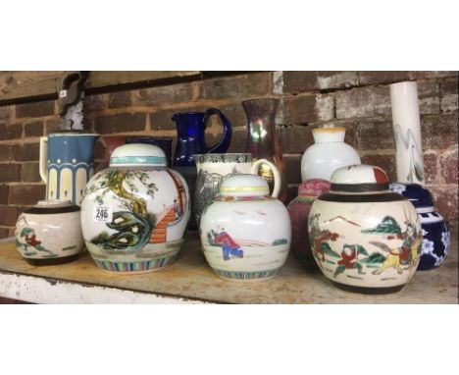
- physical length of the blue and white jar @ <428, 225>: 169 millimeters
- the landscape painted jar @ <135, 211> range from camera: 1098 millimeters
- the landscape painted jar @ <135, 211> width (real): 213 millimeters
